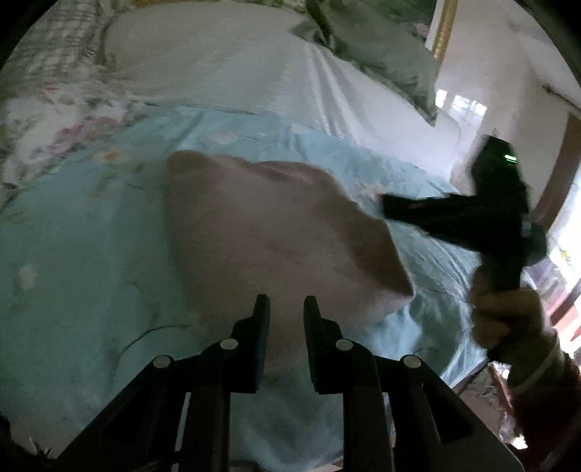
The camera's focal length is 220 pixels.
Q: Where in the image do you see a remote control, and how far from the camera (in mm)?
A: I don't see a remote control.
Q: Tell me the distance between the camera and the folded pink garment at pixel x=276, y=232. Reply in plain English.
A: Roughly 223 mm from the viewpoint.
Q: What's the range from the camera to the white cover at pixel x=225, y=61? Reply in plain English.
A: About 423 mm.
